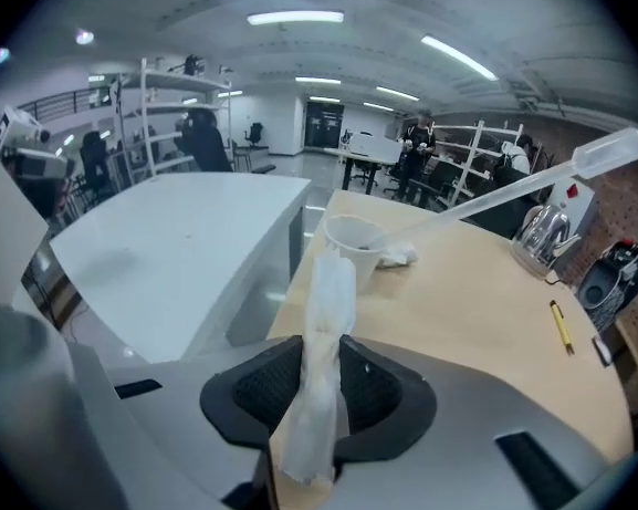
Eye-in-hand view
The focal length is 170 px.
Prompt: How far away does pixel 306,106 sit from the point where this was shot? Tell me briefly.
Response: About 202.2 inches.

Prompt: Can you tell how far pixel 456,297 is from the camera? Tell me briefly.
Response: It's roughly 8.1 inches from the lens.

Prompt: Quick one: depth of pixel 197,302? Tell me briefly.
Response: 6.2 inches.

